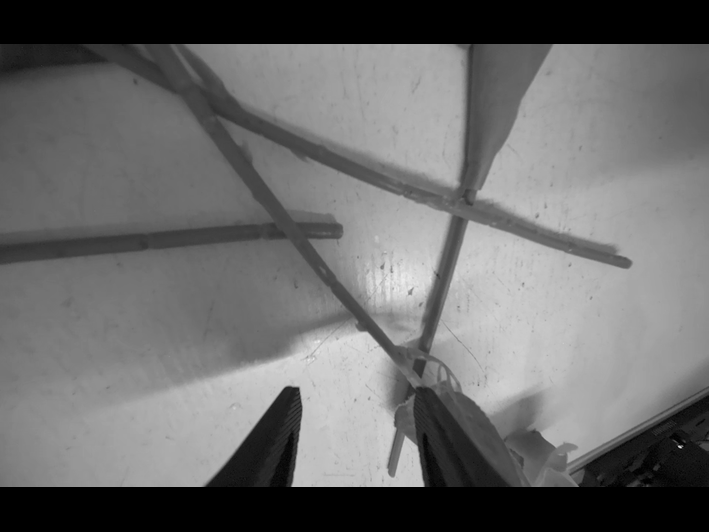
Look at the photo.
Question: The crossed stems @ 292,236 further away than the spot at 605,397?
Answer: No

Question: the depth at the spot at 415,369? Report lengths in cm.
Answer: 13.1 cm or so.

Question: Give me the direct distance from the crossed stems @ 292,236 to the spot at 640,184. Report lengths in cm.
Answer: Around 19.0 cm.

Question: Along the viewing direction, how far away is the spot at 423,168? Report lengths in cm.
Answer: Estimated at 9.9 cm.

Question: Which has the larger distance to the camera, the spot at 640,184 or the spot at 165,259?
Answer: The spot at 640,184 is further away.

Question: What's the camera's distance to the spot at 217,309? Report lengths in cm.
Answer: The spot at 217,309 sits about 9.4 cm away.

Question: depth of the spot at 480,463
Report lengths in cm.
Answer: That's 6.0 cm.

